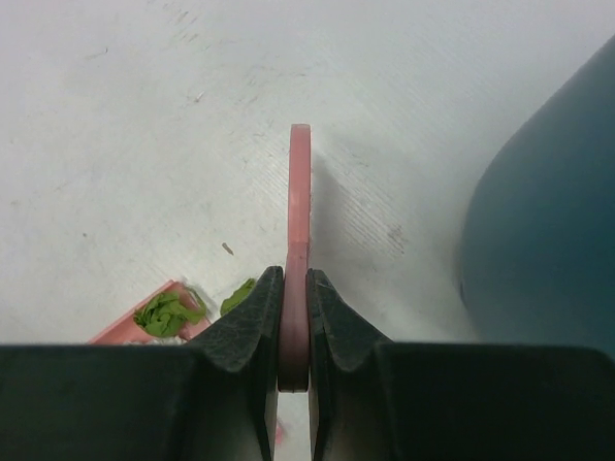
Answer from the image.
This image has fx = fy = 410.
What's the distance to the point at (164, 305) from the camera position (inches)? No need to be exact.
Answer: Approximately 12 in.
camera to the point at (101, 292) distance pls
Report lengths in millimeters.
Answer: Approximately 328 mm.
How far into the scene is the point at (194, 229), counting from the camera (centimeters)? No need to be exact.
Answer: Maybe 32 cm.
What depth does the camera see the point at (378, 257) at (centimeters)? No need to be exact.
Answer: Maybe 30 cm.
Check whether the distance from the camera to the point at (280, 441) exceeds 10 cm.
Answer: Yes.
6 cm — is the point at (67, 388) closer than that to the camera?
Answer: Yes.
